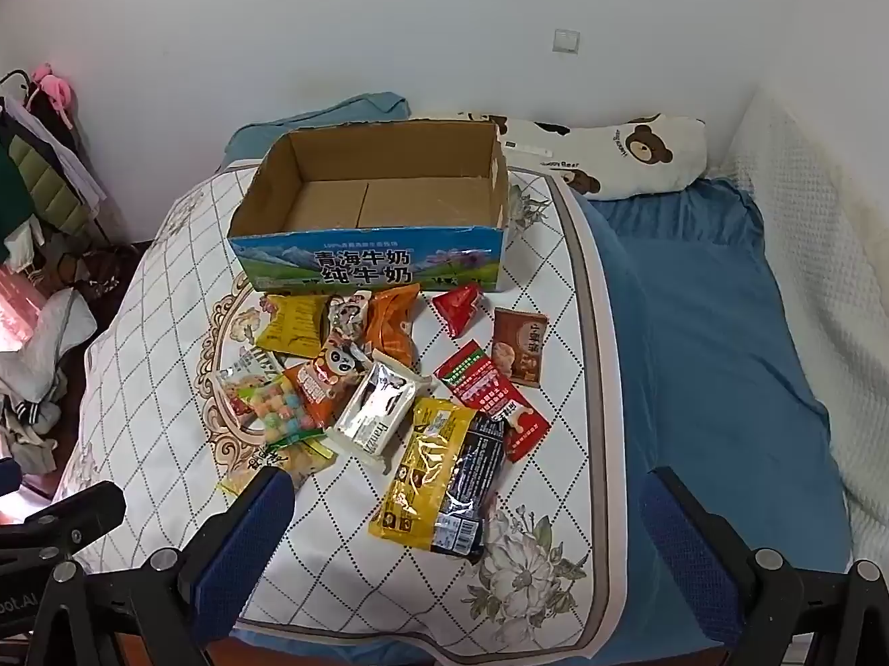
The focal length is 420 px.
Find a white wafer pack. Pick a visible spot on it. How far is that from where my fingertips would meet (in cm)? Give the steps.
Where the fingertips would meet: at (473, 462), depth ~ 12.9 cm
White wafer pack: at (379, 409), depth ~ 46.5 cm
Forward = object depth - fingertip depth = 46.5 - 12.9 = 33.6 cm
Right of the fingertips ~ -10.4 cm
Down from the fingertips ~ 3.3 cm
Distance = sqrt(forward**2 + right**2 + down**2) = sqrt(33.6**2 + (-10.4)**2 + 3.3**2) = 35.3 cm
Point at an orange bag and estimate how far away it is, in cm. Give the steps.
Position in the image: (392, 318)
Opposite edges: (364, 324), (409, 326)
Size in the image = sqrt((409 - 364)**2 + (326 - 324)**2) = 45 px
Physical size ~ 5.8 cm
Distance from the camera = focal length * physical size / size in the image = 420 * 5.8 / 45 = 54.1 cm
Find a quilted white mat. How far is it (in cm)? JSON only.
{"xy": [154, 325], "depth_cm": 49.9}
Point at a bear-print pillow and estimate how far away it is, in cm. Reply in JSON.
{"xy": [611, 154], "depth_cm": 122.6}
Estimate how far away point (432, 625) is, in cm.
40.5
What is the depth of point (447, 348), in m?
0.522
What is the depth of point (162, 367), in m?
0.470
